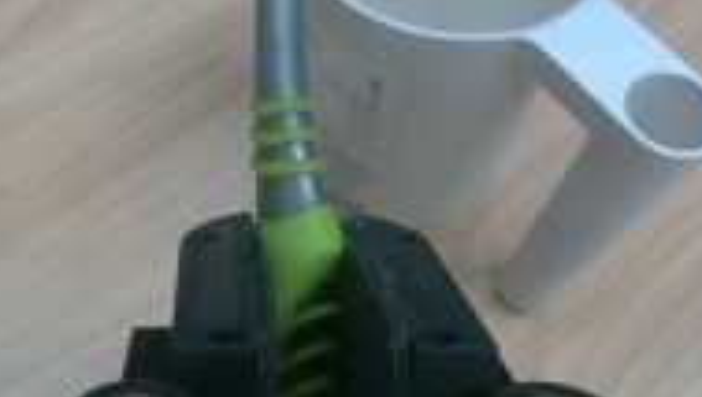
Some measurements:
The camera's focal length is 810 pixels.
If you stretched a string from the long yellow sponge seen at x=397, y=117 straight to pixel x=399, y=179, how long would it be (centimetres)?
No long yellow sponge in view, so I can't say.
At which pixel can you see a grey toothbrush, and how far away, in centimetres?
x=287, y=76, 10.1 centimeters
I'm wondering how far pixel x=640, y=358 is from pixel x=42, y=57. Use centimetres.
22.5 centimeters
